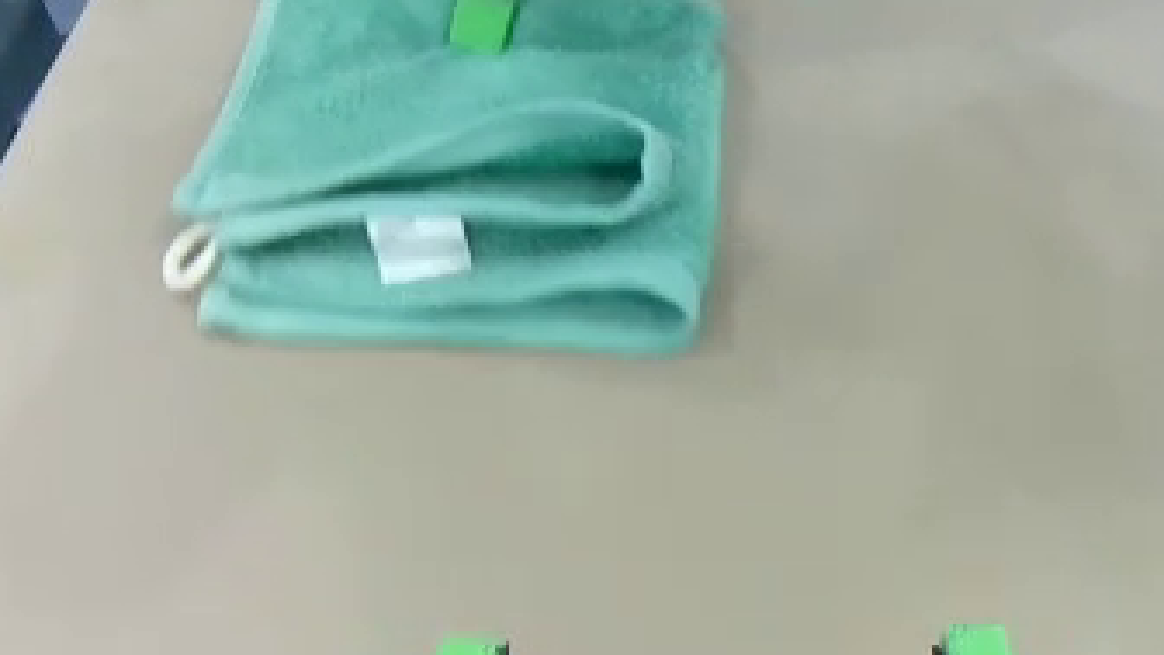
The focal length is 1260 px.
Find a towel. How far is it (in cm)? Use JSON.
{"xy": [469, 171], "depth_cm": 43.9}
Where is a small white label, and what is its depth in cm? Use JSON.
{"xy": [424, 244], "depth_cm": 41.9}
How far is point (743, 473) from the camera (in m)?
0.392
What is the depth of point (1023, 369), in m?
0.429
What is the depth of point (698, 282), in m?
0.418
